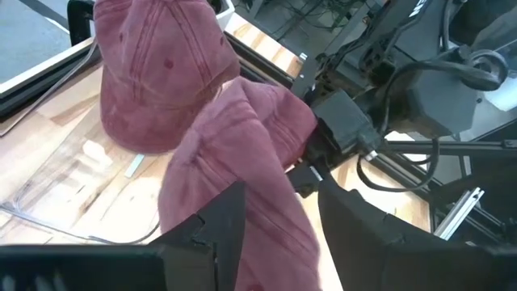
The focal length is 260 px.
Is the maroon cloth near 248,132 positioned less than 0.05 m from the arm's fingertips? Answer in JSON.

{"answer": true}

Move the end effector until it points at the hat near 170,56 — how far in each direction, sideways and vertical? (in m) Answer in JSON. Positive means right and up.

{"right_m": -0.106, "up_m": 0.053}

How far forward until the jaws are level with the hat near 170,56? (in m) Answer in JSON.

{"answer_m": 0.194}

